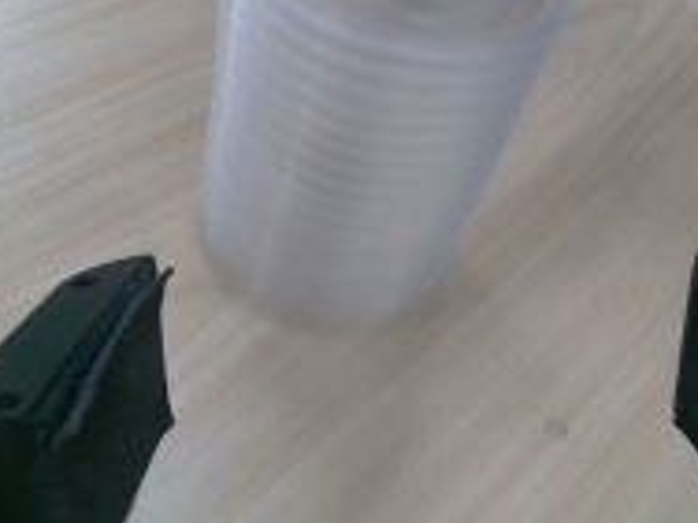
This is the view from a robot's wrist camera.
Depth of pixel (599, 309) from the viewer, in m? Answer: about 0.238 metres
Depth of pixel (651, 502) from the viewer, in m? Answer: about 0.202 metres
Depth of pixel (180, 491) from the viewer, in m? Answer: about 0.179 metres
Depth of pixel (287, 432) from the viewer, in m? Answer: about 0.193 metres
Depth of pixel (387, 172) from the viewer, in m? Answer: about 0.168 metres
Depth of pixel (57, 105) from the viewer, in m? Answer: about 0.241 metres
